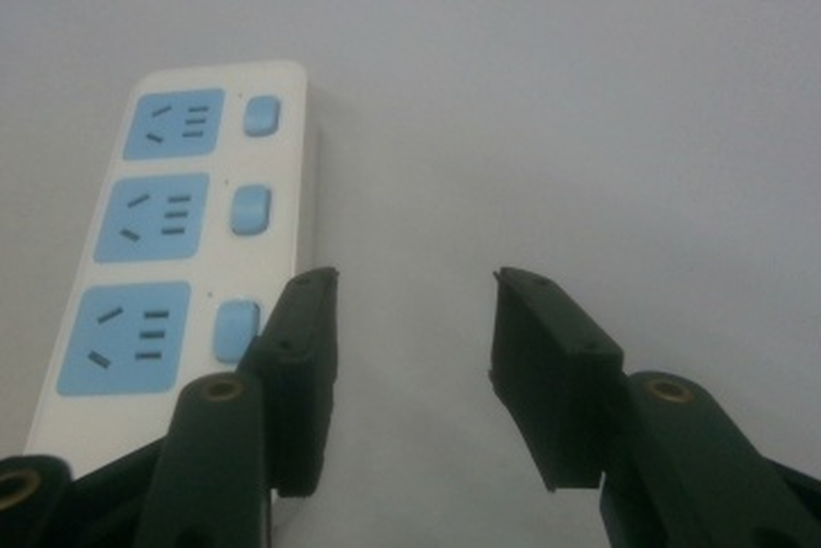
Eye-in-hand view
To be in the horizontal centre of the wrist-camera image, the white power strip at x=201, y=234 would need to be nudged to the right.
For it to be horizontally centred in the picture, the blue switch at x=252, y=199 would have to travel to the right.
